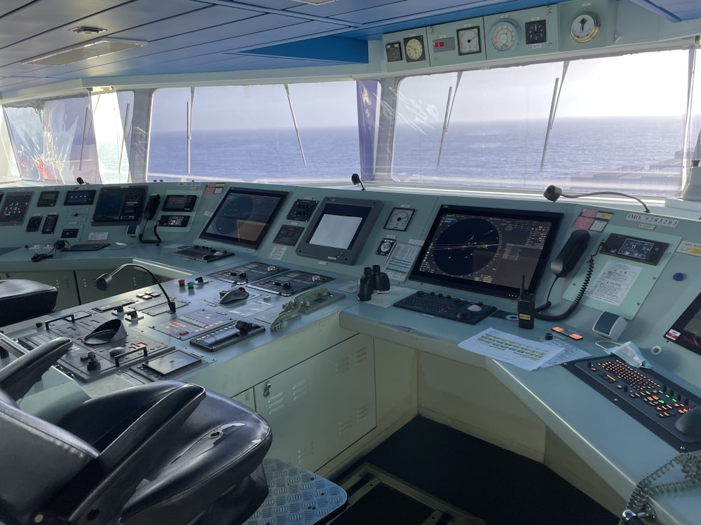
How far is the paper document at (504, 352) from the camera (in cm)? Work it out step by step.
Opposite edges: (458, 344), (563, 350)
Physical span parallel to the image plane: about 33.3 cm
Span in the image = sqrt((563 - 458)^2 + (350 - 344)^2) = 105 px
Focal length: about 500 px
Distance = focal length * physical span / span in the image = 500 * 33.3 / 105 = 158.6 cm
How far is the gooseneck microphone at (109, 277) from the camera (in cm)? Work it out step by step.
Opposite edges: (96, 279), (175, 304)
Physical span parallel to the image plane: about 32.8 cm
Span in the image = sqrt((175 - 96)^2 + (304 - 279)^2) = 83 px
Distance = focal length * physical span / span in the image = 500 * 32.8 / 83 = 197.6 cm
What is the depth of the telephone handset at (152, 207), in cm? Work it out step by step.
Opposite edges: (156, 193), (147, 220)
Physical span parallel to the image plane: about 20.3 cm
Span in the image = sqrt((156 - 147)^2 + (220 - 193)^2) = 28 px
Distance = focal length * physical span / span in the image = 500 * 20.3 / 28 = 362.5 cm
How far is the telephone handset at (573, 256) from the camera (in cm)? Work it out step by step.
Opposite edges: (587, 230), (555, 276)
Physical span parallel to the image plane: about 20.6 cm
Span in the image = sqrt((587 - 555)^2 + (276 - 230)^2) = 56 px
Distance = focal length * physical span / span in the image = 500 * 20.6 / 56 = 183.9 cm
